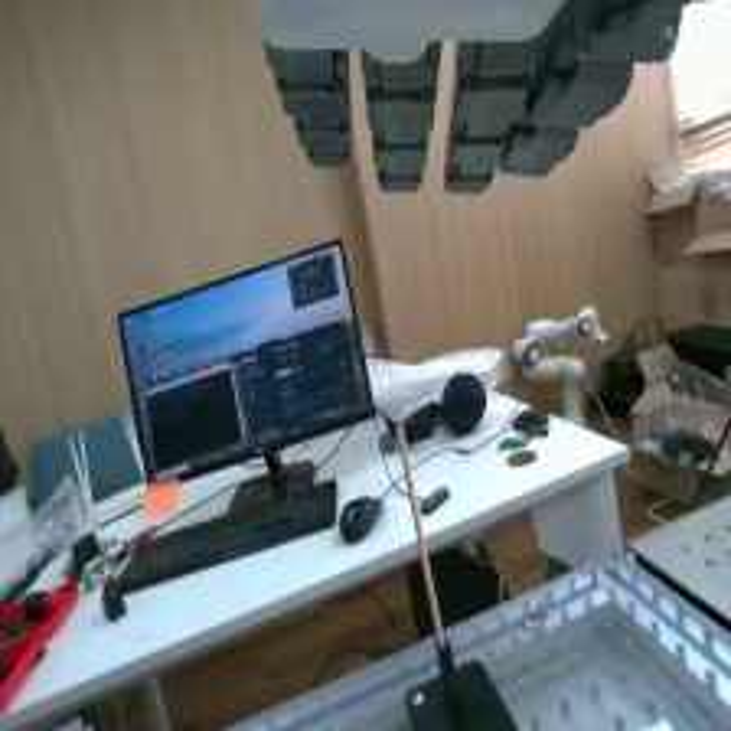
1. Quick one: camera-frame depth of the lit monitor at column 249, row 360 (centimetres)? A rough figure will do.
Roughly 105 centimetres.
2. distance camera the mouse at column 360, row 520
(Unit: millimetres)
Approximately 779 millimetres.
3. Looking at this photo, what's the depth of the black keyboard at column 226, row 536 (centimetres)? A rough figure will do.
The black keyboard at column 226, row 536 sits about 90 centimetres away.
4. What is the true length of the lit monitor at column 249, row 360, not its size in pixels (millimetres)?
Somewhere around 544 millimetres.
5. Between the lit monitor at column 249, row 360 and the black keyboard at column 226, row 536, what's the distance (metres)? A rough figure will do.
It comes to 0.31 metres.
